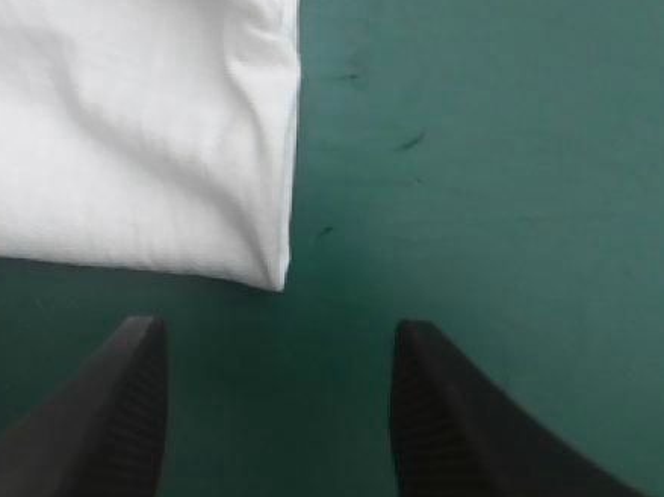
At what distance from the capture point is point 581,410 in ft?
0.65

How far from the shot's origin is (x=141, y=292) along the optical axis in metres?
0.19

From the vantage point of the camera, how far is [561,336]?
19.7 centimetres

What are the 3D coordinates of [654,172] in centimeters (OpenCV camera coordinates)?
(8.1, -2.0, 19.7)

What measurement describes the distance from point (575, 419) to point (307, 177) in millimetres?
90

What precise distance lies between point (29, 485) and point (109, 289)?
0.391 feet

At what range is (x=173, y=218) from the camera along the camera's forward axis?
18.2 cm

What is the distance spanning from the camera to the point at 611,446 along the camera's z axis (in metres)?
0.20

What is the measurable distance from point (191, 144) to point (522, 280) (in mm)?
90

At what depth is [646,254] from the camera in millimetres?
197

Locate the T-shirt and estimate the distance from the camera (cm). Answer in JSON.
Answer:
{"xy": [265, 254], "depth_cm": 18.0}

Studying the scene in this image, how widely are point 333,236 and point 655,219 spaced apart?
81 millimetres

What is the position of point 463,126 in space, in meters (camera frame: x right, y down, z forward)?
(0.034, -0.031, 0.193)

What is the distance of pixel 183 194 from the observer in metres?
0.18

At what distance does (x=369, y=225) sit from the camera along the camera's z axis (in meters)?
0.19
